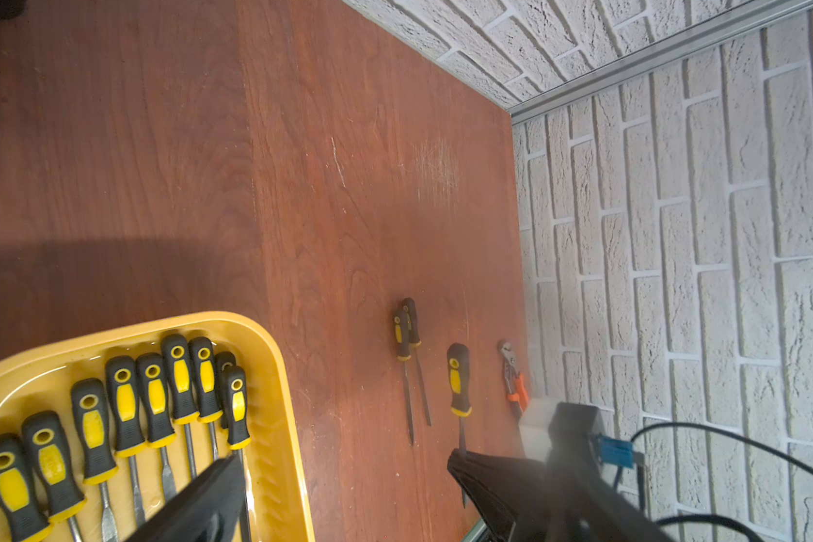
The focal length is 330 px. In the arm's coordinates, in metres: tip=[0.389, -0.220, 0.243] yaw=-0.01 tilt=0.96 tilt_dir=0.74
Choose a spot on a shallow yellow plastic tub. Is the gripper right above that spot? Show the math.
Shallow yellow plastic tub: at (23, 386)
Where the gripper would land: (190, 378)
Gap right in the picture ≈ -0.084 m
Gap up in the picture ≈ 0.004 m
Picture right, in the arm's axes = (cos(yaw), sin(yaw)) = (cos(-0.01), sin(-0.01)) = (1.000, -0.010)
Picture up, in the arm's axes = (-sin(yaw), cos(yaw)) = (0.010, 1.000)
Move = gap right * picture right + gap up * picture up = -0.084 * (1.000, -0.010) + 0.004 * (0.010, 1.000) = (-0.084, 0.005) m
New position = tip + move = (0.389, -0.220) + (-0.084, 0.005) = (0.305, -0.215) m
Distance to move = sqrt((-0.084)^2 + 0.005^2) = 0.084 m
Lined up (within 0.02 m)? 0.084 >= 0.02, so no
